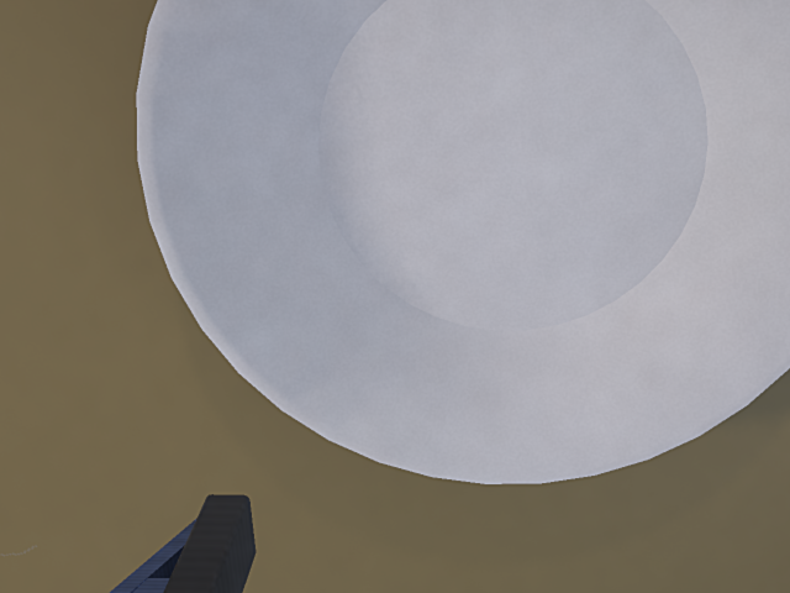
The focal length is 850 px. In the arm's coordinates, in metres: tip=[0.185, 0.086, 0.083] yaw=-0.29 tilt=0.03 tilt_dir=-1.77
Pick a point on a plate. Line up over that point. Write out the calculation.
Plate: pixel (515, 211)
Going straight down, the gripper lands at: (511, 195)
Offset right in the picture ≈ 0.001 m
Offset up in the picture ≈ -0.004 m
Picture right, in the arm's axes = (cos(yaw), sin(yaw)) = (cos(-0.29), sin(-0.29)) = (0.958, -0.286)
Picture up, in the arm's axes = (-sin(yaw), cos(yaw)) = (0.286, 0.958)
Move = offset right × picture right + offset up × picture up = 0.001 × (0.958, -0.286) + (-0.004) × (0.286, 0.958) = (0.000, -0.004) m
New position = tip + move = (0.185, 0.086) + (0.000, -0.004) = (0.185, 0.082) m
Distance to move = √(0.000² + (-0.004)²) = 0.004 m
Lined up already (within 0.02 m)? 0.004 < 0.02, so yes
